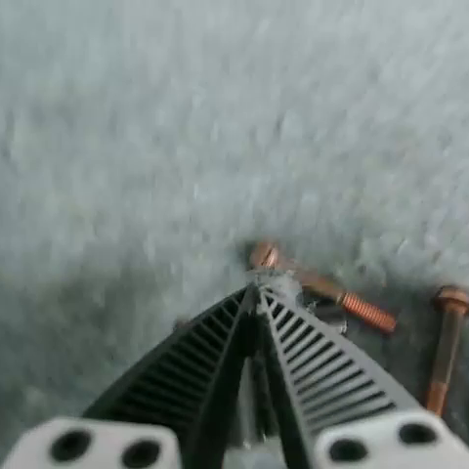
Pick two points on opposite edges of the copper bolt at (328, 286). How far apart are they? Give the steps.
Actual size ≈ 7.3 cm
Opposite edges: (253, 250), (395, 319)
Apparent size = √((395 - 253)² + (319 - 250)²) = 158 px
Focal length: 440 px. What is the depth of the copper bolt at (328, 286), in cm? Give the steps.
Depth = focal length × actual size / apparent size = 440 × 7.3 / 158 = 20.3 cm
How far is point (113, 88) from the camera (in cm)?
26.7
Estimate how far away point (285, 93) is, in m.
0.277
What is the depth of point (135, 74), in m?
0.274
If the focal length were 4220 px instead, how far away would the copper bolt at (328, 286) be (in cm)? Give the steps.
Depth = focal length × actual size / apparent size = 4220 × 7.3 / 158 = 195.0 cm
